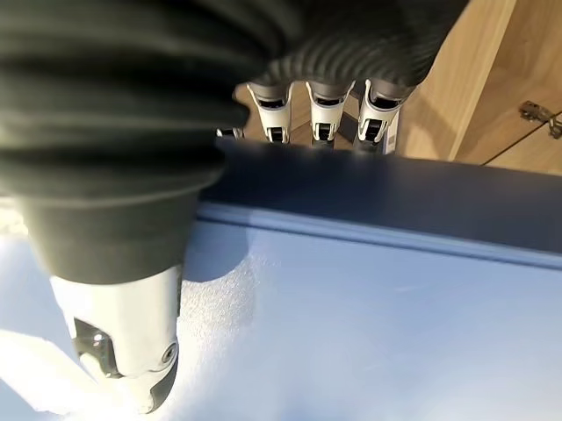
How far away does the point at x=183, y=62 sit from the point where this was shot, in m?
0.046 m
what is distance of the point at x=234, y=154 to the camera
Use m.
0.088 m
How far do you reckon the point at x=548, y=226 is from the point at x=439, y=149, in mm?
490 mm
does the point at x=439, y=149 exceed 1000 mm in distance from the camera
no
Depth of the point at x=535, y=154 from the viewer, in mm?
539 mm
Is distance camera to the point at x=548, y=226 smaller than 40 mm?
no
